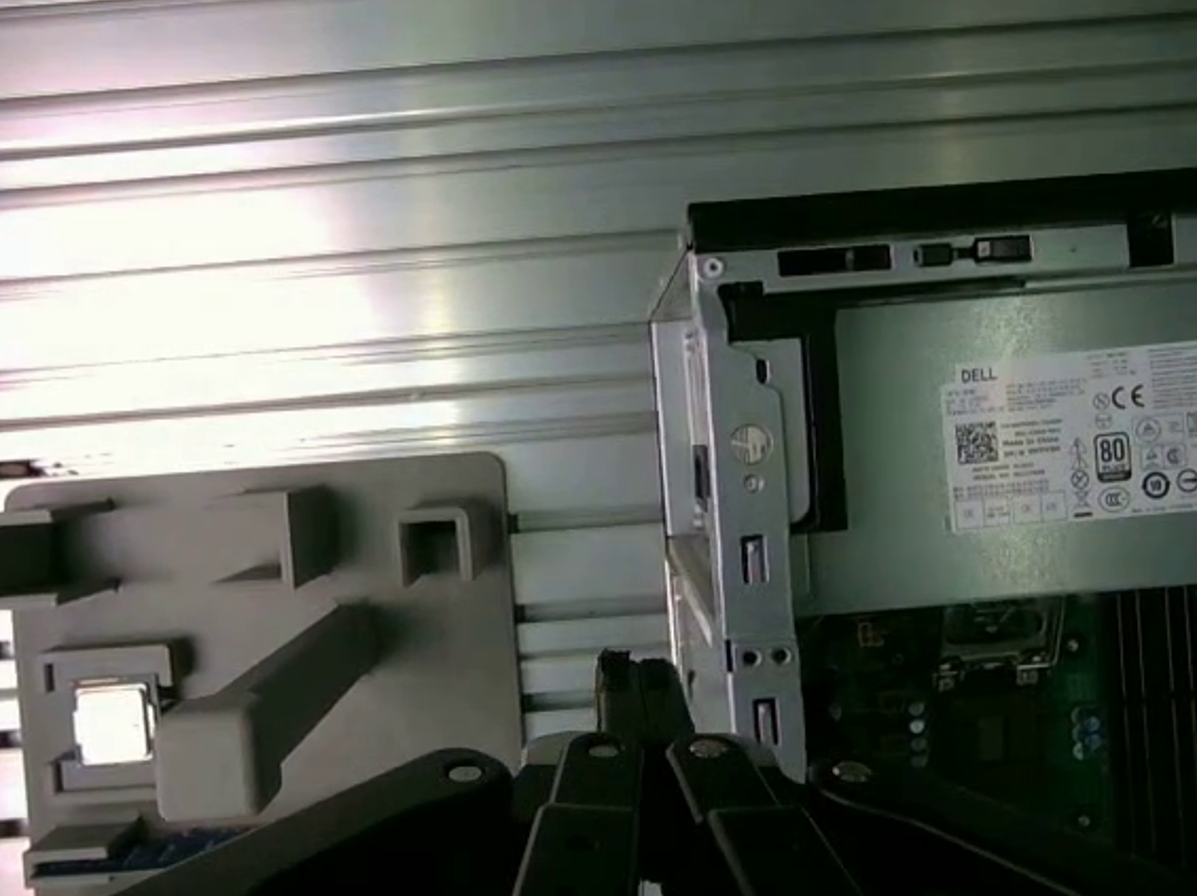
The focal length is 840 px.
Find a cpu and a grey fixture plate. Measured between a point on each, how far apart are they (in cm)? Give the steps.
Cpu: pixel (109, 721), depth ~ 35.0 cm
Grey fixture plate: pixel (248, 604), depth ~ 36.2 cm
Offset across the image ~ 7.2 cm
Depth offset = 36.2 - 35.0 = 1.2 cm
Total distance = sqrt(offset across the image**2 + depth offset**2) = sqrt(7.2**2 + 1.2**2) = 7.3 cm
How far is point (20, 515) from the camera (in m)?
0.33
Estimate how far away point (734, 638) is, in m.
0.20
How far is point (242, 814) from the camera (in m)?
0.22
